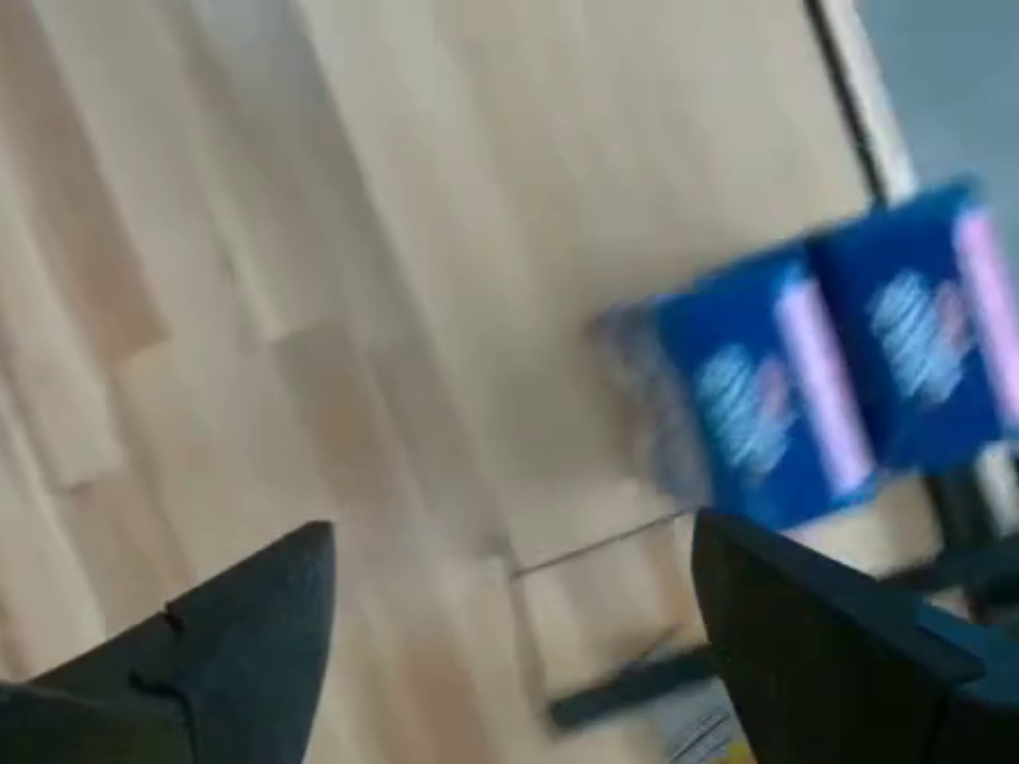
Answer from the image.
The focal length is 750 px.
> is the blue carton seen at (912, 271) over 1.9cm wide
(Y/N)
Y
> Say the depth of the blue carton seen at (912, 271). Answer in a sentence.
I'd say 19.0cm.
> What's the overall length of the blue carton seen at (912, 271)? Answer in a sentence.
I'd guess 6.8cm.
